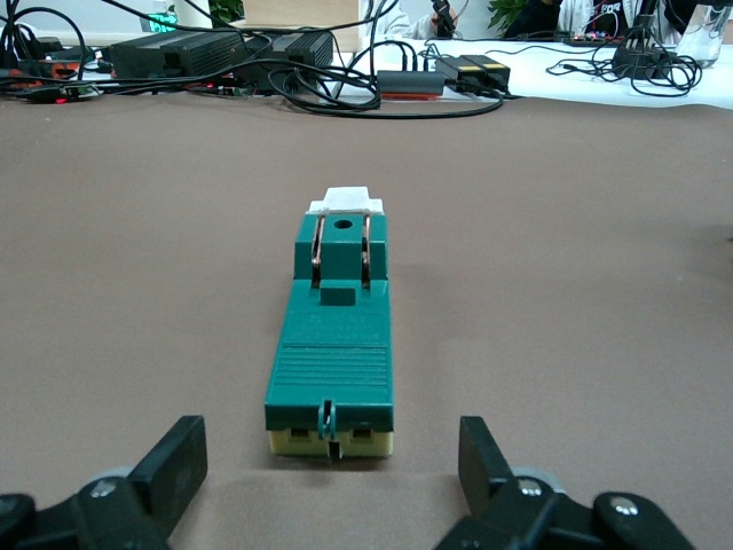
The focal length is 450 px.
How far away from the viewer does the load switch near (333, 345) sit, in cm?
~16.7 cm
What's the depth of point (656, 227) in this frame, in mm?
~308 mm
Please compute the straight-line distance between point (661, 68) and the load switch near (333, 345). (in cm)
~88.2 cm
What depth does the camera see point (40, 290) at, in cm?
~24.4 cm
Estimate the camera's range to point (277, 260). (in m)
~0.270 m
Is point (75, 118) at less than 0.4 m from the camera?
no
